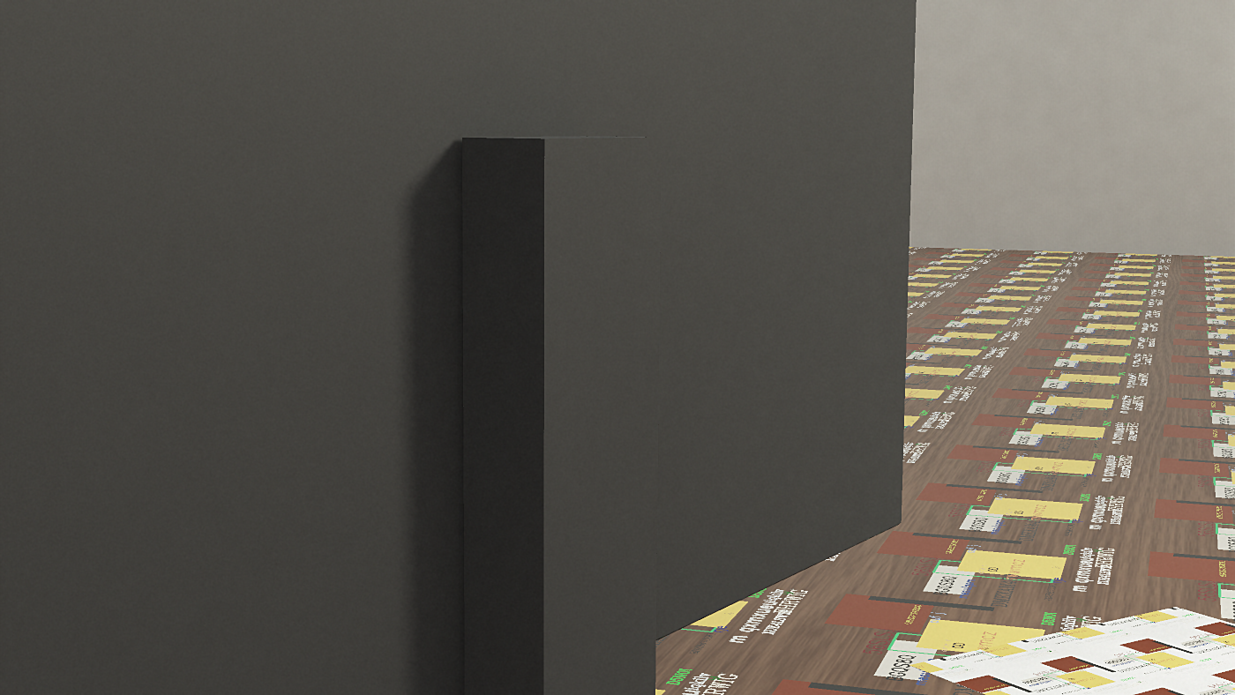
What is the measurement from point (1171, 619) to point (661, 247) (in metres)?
0.601

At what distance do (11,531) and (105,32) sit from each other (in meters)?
0.098

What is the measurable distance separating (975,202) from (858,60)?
3.273 meters

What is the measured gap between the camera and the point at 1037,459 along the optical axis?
58.29 inches

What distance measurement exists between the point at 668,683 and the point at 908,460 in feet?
2.048

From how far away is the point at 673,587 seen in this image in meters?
0.550

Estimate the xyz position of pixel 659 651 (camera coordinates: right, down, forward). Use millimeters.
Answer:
(23, 163, 945)

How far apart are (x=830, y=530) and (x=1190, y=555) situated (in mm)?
600

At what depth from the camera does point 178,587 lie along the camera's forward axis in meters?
0.371

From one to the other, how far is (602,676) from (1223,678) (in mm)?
546

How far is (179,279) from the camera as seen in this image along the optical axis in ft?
1.196

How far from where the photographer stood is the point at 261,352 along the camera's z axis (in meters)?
0.387

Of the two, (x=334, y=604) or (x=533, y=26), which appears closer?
(x=334, y=604)

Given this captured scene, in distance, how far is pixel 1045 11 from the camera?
3.733 m

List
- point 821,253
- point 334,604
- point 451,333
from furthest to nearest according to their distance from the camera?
point 821,253
point 451,333
point 334,604

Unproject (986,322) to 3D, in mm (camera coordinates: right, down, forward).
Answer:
(518, -35, 2470)

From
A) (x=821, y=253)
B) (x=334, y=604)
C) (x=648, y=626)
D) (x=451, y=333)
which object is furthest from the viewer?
(x=821, y=253)

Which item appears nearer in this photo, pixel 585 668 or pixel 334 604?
pixel 334 604

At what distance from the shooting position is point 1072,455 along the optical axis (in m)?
1.501

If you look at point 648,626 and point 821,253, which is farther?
point 821,253

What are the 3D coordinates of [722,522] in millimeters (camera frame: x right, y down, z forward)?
(34, 57, 574)

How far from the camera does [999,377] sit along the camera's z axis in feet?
6.379

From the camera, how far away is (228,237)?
1.231 feet
